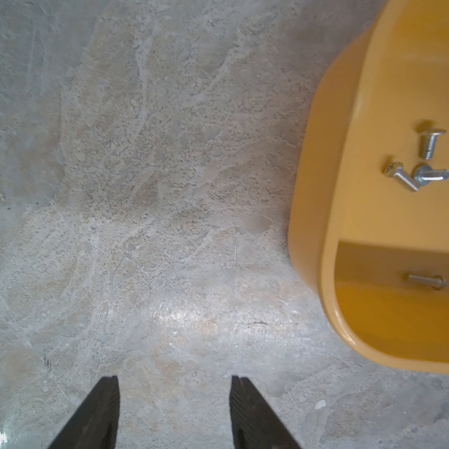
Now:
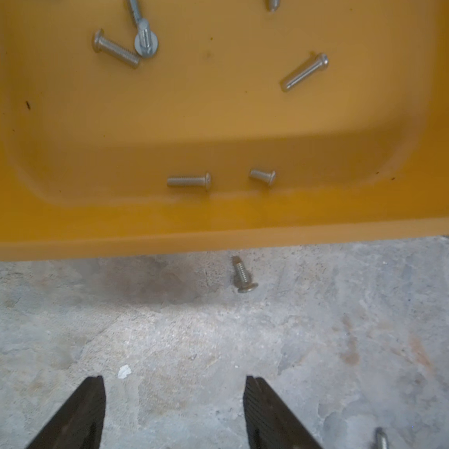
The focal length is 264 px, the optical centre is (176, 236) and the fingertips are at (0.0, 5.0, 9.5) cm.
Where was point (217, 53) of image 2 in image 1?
out of view
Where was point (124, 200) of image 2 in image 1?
[369, 286]
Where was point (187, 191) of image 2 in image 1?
[418, 287]
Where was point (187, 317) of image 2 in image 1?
[380, 373]
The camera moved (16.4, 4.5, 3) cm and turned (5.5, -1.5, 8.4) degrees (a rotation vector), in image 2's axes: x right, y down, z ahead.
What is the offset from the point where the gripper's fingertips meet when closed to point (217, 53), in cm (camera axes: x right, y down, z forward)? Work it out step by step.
In image 1: out of view, so can't triangulate
Estimated depth: about 13.1 cm
Right of the camera: about 2.0 cm
Down from the camera: about -8.6 cm
From the fingertips = (right, down, depth) - fingertips = (2.0, -8.6, 13.1) - (0.0, 5.0, 9.5) = (2.0, -13.6, 3.6) cm
If I closed now, would that point be between the fingertips? no
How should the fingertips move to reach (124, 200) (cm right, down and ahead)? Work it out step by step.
In image 1: (369, 286)
Lens distortion: small
Corrected for the turn = (369, 286) rotated by (-5.5, 1.5, -8.4) degrees = (391, 283)
Shift in x = 391 - 124 = 267 px
Pixels from centre = 391 - 176 = 215 px
Depth = (focal length * move right - pixels from centre * move ahead) / shift = (264 * 16.4 - 215 * 3) / 267 = (4329.6 - 645) / 267 = 3684.6 / 267 = 13.8 cm
Right of the camera = (x - centre x) * depth / focal length = (124 - 176) * 13.8 / 264 = -2.7 cm
Down from the camera = (y - centre y) * depth / focal length = (200 - 236) * 13.8 / 264 = -1.9 cm
From the fingertips = (right, down, depth) - fingertips = (-2.7, -1.9, 13.8) - (0.0, 5.0, 9.5) = (-2.7, -6.9, 4.3) cm
If I closed now, would that point be between the fingertips? no
